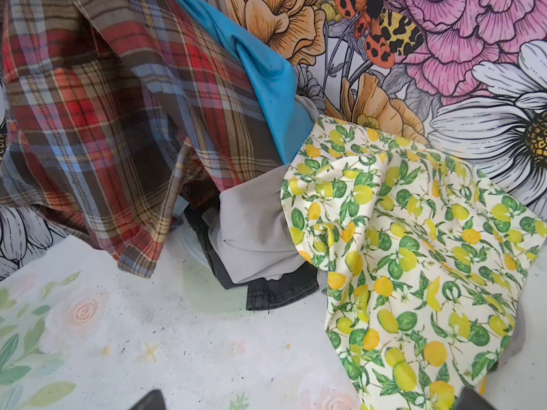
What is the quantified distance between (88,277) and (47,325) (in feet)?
0.251

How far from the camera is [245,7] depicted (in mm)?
606

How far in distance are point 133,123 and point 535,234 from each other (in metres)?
0.479

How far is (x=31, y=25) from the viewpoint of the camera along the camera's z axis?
0.262 metres

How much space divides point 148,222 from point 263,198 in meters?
0.121

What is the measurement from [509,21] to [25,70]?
44.6 centimetres

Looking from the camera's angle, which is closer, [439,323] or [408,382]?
[408,382]

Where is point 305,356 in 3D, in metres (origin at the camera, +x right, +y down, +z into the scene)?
(0.038, 0.166, 0.331)

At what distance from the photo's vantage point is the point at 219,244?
361 millimetres

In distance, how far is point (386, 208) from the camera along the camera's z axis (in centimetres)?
35.6

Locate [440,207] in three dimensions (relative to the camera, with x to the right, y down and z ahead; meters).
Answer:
(0.214, 0.004, 0.356)

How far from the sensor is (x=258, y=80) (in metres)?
0.340

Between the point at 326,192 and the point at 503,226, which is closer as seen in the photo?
the point at 326,192

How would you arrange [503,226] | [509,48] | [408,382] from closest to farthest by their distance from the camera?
1. [408,382]
2. [509,48]
3. [503,226]

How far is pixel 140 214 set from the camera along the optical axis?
1.069 ft

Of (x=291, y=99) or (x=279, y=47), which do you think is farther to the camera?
(x=279, y=47)

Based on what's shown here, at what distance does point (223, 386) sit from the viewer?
33.4cm

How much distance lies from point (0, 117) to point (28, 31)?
0.347 metres

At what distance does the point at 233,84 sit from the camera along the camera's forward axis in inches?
12.74

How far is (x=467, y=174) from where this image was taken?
386 millimetres

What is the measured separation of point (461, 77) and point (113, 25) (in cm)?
37.2

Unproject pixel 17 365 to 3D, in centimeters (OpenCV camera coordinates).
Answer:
(-33.8, 20.2, 42.7)

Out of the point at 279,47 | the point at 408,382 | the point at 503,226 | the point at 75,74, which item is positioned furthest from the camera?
the point at 279,47
